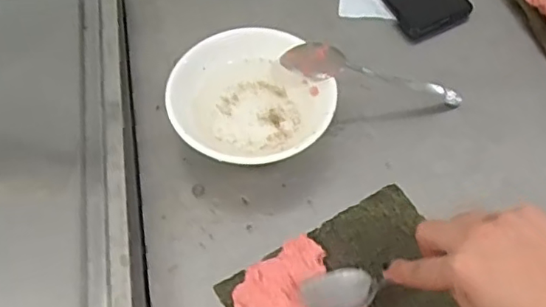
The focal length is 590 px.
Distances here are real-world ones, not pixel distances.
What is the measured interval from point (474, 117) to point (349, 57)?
13.7 cm

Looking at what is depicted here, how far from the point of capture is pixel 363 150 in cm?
52.6

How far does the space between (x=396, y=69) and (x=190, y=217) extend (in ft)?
0.830

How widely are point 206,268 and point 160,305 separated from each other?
1.80 inches

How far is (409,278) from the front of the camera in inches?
14.69

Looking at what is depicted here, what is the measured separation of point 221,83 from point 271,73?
4.8cm

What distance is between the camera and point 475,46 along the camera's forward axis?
1.944 feet

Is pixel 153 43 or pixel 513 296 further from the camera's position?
pixel 153 43

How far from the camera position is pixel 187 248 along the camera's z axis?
48.2 centimetres

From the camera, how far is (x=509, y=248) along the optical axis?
1.079ft

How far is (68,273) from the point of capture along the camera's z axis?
18.69 inches

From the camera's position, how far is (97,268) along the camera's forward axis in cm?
47.9

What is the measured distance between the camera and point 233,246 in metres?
0.482

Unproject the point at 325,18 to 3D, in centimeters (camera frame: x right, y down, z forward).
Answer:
(5.5, -14.2, 61.6)

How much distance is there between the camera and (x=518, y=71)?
1.887 ft

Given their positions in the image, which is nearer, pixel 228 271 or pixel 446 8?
pixel 228 271

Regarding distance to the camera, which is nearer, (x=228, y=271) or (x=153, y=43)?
(x=228, y=271)

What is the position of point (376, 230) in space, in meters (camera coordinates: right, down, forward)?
(0.086, 0.064, 0.484)

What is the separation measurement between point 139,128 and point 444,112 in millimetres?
286

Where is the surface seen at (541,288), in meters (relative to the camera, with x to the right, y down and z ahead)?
(0.144, 0.073, 0.315)

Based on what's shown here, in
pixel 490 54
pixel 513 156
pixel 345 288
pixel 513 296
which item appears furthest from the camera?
pixel 490 54

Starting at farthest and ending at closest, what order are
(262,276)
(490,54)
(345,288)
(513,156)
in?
(490,54) → (513,156) → (262,276) → (345,288)

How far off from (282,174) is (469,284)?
220 millimetres
